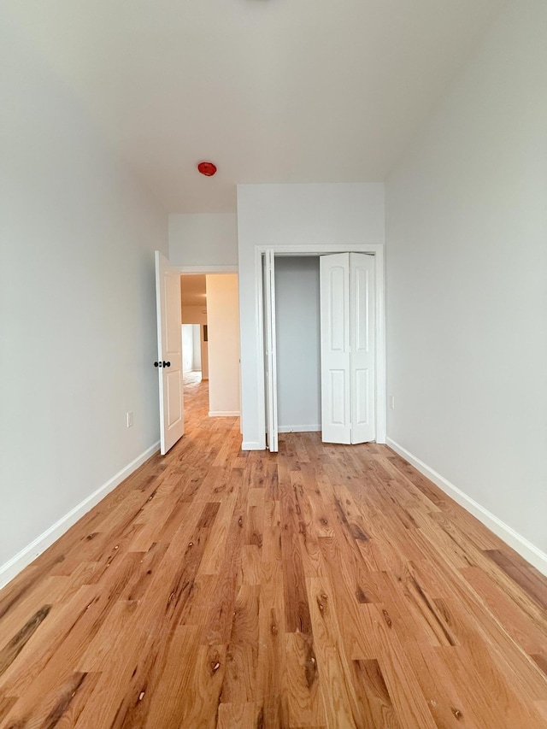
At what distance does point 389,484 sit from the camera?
2.47 meters

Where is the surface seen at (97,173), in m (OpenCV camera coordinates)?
(-1.27, -1.38, 2.41)

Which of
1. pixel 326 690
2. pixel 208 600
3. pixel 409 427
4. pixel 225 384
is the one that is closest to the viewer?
pixel 326 690

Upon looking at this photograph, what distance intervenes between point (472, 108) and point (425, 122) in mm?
604

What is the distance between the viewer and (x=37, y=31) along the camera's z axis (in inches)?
65.4

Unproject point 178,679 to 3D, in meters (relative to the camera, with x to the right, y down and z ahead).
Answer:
(-0.29, 0.98, 1.03)

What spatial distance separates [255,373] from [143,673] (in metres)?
2.54

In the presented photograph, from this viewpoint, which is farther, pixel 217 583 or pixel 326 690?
pixel 217 583

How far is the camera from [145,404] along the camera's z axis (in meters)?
3.21

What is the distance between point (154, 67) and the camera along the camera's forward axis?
192cm

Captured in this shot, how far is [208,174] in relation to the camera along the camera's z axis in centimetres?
303

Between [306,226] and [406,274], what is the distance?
1120mm

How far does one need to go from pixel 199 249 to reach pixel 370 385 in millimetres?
2512

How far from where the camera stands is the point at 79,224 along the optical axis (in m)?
2.16

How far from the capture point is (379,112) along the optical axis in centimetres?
236

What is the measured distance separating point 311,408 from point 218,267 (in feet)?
6.72

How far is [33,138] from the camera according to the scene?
1748mm

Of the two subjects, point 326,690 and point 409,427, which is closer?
point 326,690

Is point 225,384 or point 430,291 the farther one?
point 225,384

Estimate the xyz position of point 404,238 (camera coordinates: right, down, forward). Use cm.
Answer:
(117, -112, 297)

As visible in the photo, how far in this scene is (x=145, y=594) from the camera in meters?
1.40

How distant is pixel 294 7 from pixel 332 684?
2768 millimetres

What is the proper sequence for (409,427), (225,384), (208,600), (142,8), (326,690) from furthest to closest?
1. (225,384)
2. (409,427)
3. (142,8)
4. (208,600)
5. (326,690)
